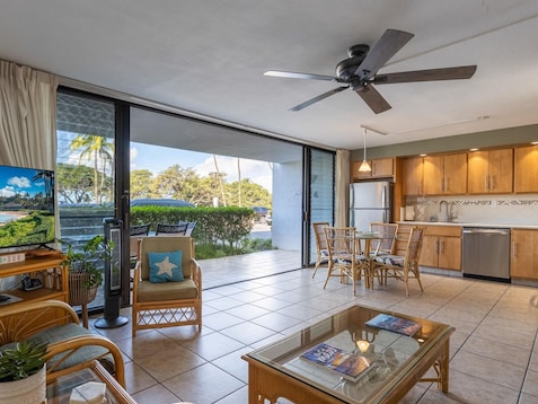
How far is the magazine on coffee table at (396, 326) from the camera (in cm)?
205.5
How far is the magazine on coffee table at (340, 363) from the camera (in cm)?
158.8
